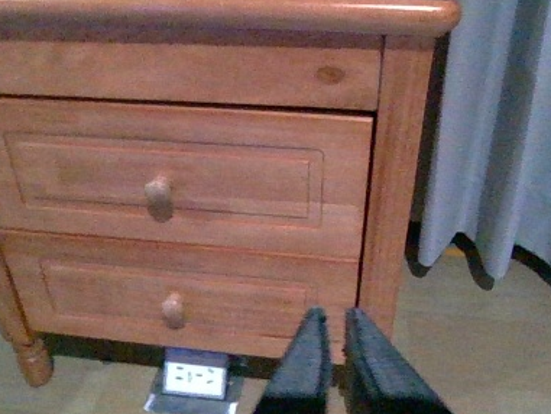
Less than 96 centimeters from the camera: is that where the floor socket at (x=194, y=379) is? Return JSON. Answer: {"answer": true}
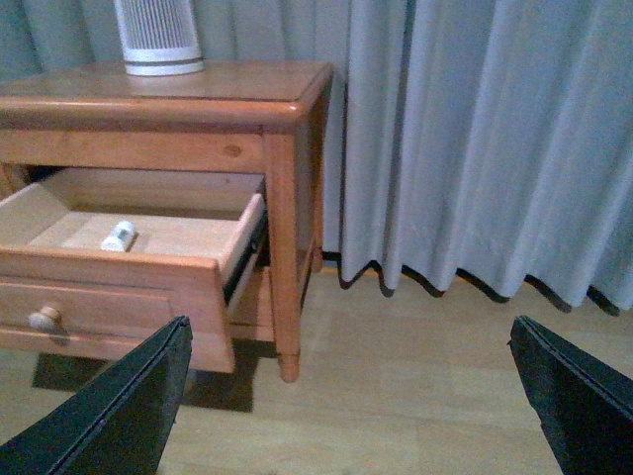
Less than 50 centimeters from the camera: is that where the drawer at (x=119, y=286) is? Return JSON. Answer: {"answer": true}
